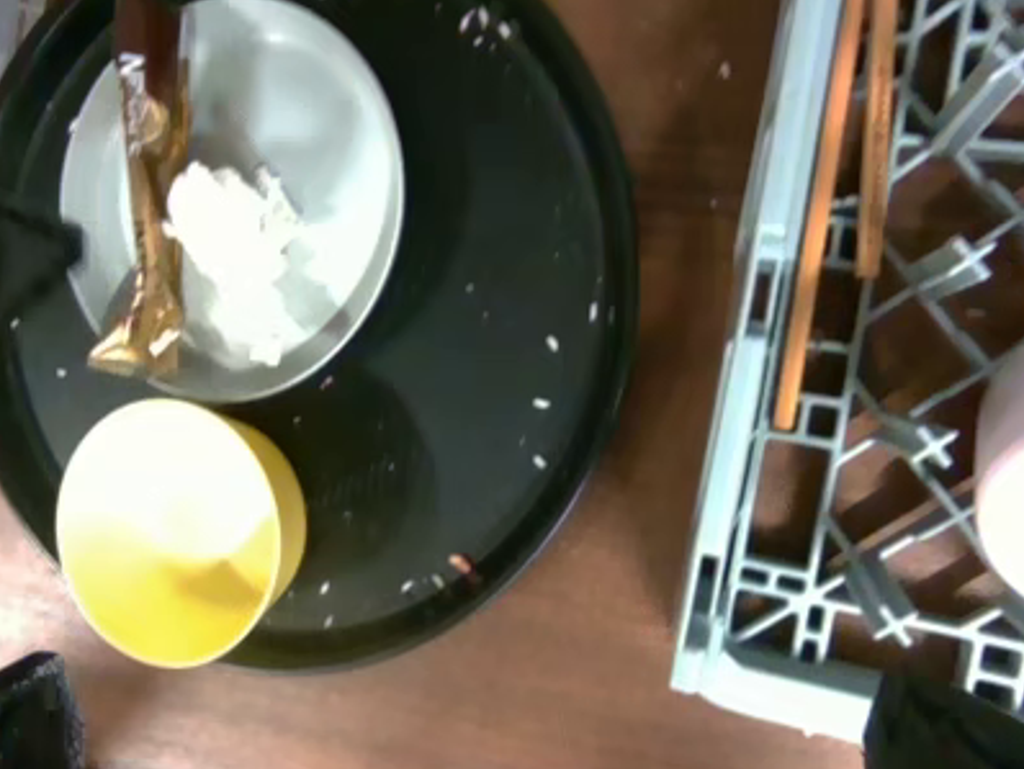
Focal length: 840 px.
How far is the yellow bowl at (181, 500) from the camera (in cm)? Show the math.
Actual size ≈ 12.0 cm
Edges: (60, 490), (290, 582)
Apparent size = √((290 - 60)² + (582 - 490)²) = 248 px
Distance from the camera = focal length × actual size / apparent size = 840 × 12.0 / 248 = 40.6 cm
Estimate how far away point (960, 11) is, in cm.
29.8
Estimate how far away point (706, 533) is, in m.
0.251
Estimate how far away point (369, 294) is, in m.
0.374
